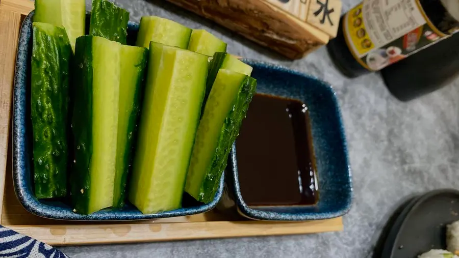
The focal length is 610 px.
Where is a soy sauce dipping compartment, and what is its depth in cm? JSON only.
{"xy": [317, 144], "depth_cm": 48.8}
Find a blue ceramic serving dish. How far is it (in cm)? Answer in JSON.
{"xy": [26, 150], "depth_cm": 32.7}
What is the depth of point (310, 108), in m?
0.49
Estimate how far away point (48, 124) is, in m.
0.32
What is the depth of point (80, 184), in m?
0.33
